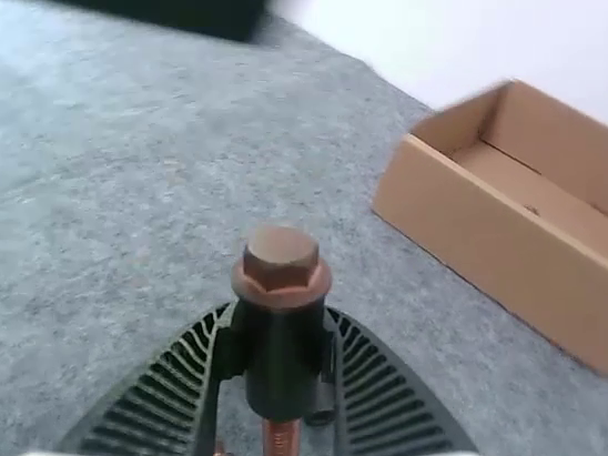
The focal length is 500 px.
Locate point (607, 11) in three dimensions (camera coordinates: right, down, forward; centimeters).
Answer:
(24.6, -17.5, 40.0)

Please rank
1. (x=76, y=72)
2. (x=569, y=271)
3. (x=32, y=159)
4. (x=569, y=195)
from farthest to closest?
(x=569, y=195) → (x=76, y=72) → (x=32, y=159) → (x=569, y=271)

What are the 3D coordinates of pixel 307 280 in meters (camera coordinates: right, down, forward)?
(0.001, 0.012, 0.112)

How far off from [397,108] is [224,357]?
1.356 feet

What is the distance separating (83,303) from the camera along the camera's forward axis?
0.862 ft

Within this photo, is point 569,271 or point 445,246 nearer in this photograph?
point 569,271

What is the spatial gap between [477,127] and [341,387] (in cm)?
40.1

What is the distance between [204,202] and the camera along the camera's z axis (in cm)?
33.4

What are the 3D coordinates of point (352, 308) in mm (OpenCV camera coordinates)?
(29, 48, 298)

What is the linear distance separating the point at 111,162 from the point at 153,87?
10.4 cm

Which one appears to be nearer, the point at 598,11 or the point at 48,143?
the point at 48,143

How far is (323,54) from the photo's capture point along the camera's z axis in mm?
528

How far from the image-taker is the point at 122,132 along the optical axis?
0.364 meters

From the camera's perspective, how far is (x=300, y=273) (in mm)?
110

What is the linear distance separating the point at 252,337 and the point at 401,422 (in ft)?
0.143

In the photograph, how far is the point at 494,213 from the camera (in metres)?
0.302

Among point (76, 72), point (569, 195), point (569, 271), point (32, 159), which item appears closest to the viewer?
point (569, 271)

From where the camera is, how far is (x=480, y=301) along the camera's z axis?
327 millimetres

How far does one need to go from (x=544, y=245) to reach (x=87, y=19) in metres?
0.434

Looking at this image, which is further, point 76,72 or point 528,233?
point 76,72

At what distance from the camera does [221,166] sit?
363 millimetres

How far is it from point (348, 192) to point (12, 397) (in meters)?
0.244

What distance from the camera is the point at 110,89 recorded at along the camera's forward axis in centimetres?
39.8
